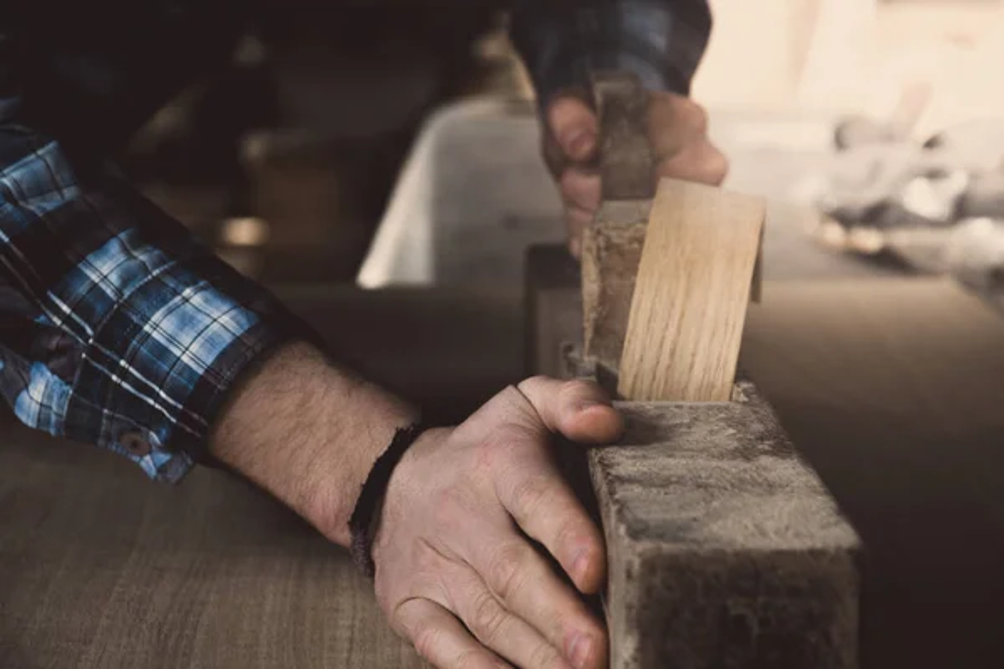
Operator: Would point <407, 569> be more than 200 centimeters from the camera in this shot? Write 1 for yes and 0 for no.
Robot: 0
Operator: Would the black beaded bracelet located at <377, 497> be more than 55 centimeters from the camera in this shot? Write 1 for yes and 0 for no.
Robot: 1
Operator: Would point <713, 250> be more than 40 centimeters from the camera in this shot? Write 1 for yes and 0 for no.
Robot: 1
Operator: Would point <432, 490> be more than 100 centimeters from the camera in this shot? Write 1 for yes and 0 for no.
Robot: 0
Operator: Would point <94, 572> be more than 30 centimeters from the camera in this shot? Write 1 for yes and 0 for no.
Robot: 1
